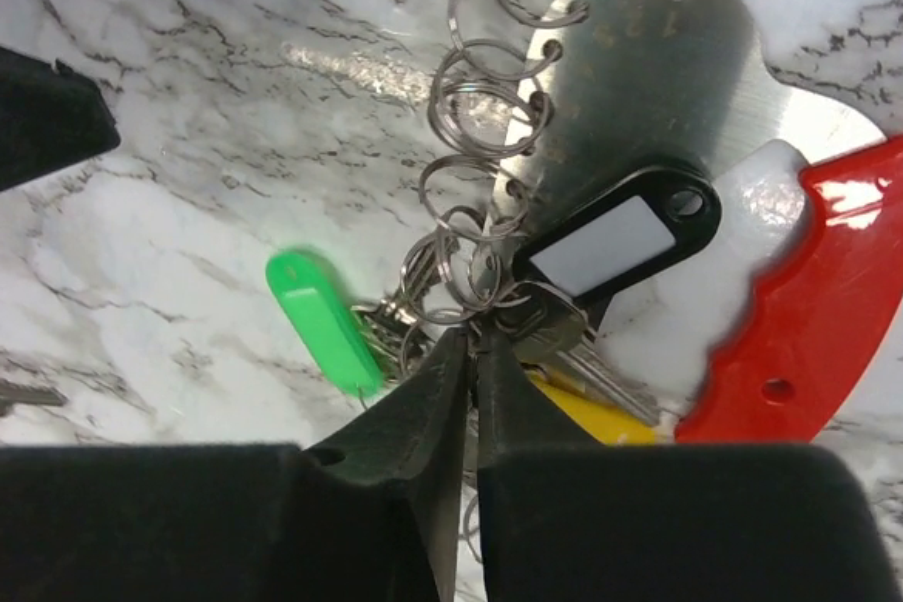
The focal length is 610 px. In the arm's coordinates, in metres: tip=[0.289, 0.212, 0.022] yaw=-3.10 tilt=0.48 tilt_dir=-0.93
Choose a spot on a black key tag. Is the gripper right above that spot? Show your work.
Black key tag: pixel (656, 218)
Where the gripper would land: (483, 322)
Error right in the picture ≈ 0.040 m
Error up in the picture ≈ 0.037 m
Picture right, in the arm's axes = (cos(yaw), sin(yaw)) = (cos(-3.10), sin(-3.10)) = (-0.999, -0.042)
Picture up, in the arm's axes = (-sin(yaw), cos(yaw)) = (0.042, -0.999)
Move = error right × picture right + error up × picture up = 0.040 × (-0.999, -0.042) + 0.037 × (0.042, -0.999) = (-0.038, -0.039) m
New position = tip + move = (0.289, 0.212) + (-0.038, -0.039) = (0.251, 0.173) m
Distance to move = √((-0.038)² + (-0.039)²) = 0.054 m
Lined up (within 0.02 m)? 0.054 ≥ 0.02, so no
